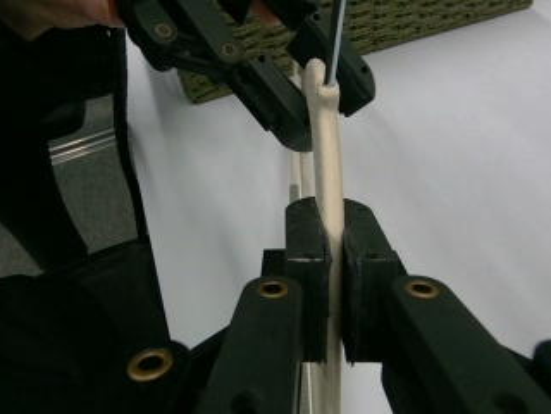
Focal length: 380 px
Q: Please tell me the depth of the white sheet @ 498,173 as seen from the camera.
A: 0.258 m
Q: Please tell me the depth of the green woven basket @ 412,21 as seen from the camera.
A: 0.351 m
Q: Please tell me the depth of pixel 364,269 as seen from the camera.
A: 0.078 m
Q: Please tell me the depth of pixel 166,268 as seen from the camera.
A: 0.243 m
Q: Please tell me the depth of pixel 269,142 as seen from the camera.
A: 0.303 m
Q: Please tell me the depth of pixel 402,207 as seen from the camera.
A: 0.251 m
